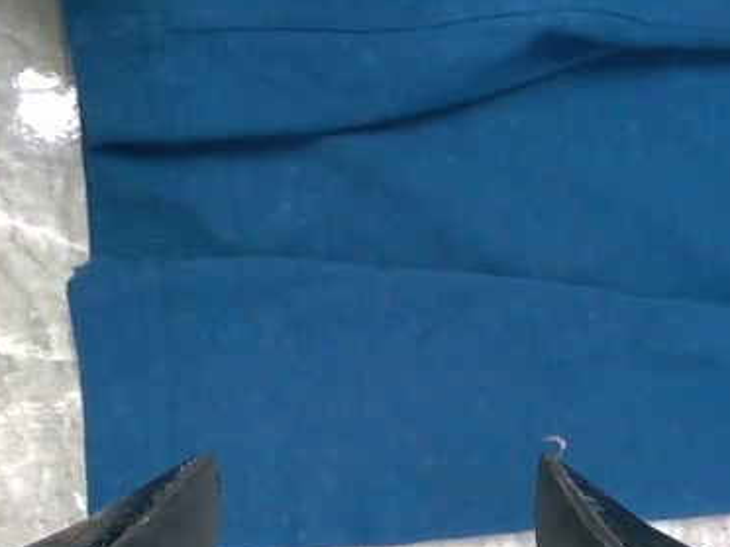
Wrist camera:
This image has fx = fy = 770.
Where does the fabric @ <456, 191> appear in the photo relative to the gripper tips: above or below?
above

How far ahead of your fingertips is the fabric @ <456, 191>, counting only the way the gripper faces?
about 12.4 cm

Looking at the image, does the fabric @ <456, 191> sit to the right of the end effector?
yes

